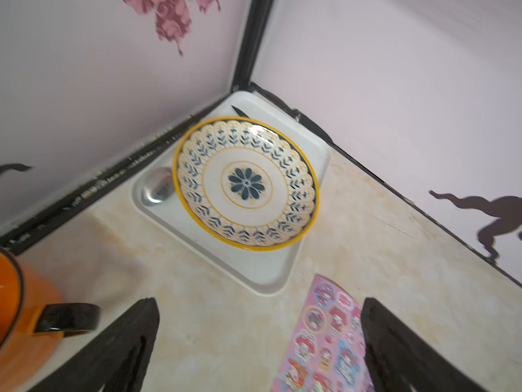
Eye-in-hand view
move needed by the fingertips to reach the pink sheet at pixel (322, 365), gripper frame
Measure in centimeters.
right by 7.1 cm / down by 16.9 cm / forward by 6.3 cm
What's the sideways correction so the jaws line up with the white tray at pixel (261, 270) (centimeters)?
right by 0.9 cm
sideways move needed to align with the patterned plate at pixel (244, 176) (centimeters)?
left by 1.4 cm
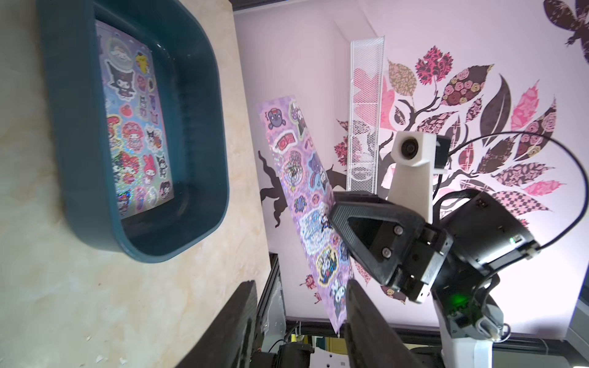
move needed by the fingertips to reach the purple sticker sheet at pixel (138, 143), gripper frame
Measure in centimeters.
left by 17.0 cm / up by 1.8 cm / forward by 15.0 cm
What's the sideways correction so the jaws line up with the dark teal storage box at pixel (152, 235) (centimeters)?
left by 15.7 cm
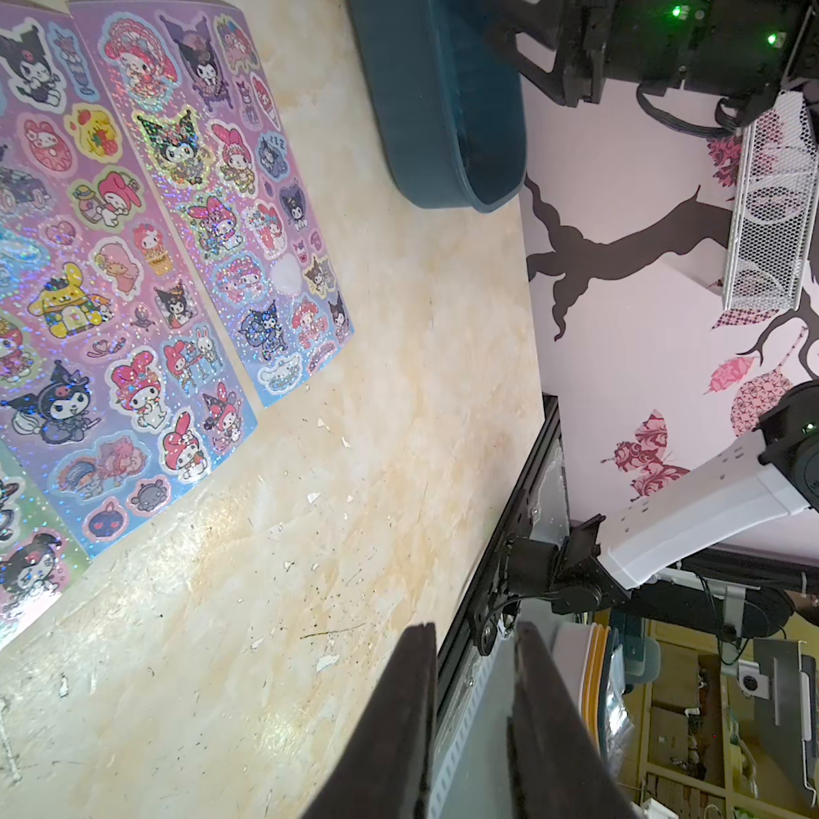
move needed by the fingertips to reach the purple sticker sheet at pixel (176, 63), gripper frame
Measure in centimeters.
left by 12.4 cm / up by 11.8 cm / forward by 17.2 cm
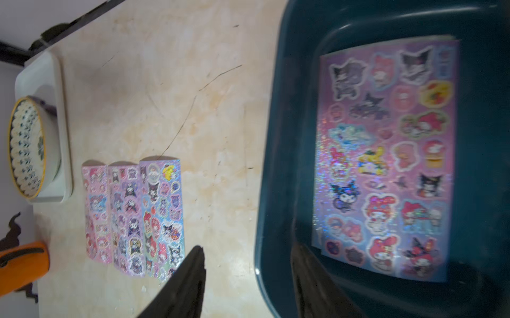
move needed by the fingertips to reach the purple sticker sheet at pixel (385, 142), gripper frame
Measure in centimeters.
right by 10.8 cm / up by 3.1 cm / forward by 6.9 cm
